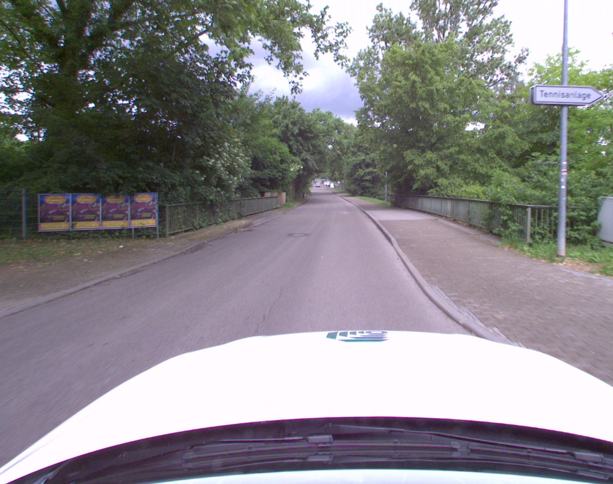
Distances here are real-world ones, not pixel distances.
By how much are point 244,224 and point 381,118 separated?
14.2 meters

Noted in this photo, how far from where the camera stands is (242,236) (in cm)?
1292

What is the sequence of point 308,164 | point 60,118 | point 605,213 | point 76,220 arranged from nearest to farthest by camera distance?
point 605,213, point 76,220, point 60,118, point 308,164

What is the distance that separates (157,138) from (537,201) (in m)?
11.9

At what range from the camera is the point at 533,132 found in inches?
1047

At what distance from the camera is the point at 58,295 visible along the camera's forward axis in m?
6.37

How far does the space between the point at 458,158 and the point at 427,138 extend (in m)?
2.28

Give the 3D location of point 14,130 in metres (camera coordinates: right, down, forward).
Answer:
(-12.40, -4.84, 17.29)

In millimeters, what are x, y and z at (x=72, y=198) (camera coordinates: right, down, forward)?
(-6359, -1267, 11201)

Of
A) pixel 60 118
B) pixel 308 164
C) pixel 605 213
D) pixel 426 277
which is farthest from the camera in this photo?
pixel 308 164

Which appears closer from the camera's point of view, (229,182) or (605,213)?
(605,213)

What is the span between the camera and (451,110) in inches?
889

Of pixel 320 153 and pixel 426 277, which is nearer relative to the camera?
pixel 426 277

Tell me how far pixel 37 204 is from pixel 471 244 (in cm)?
1161

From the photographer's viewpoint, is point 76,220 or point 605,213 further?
point 76,220

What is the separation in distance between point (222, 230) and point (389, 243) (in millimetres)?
6568

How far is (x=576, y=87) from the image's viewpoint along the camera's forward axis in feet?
21.0

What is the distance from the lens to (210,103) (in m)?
10.8

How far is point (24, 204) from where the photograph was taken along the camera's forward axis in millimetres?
10987

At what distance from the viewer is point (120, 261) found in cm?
893

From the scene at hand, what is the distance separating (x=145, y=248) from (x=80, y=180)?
289 centimetres

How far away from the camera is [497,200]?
10294mm

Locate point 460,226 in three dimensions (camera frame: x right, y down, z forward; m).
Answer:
(5.52, -0.55, 12.90)
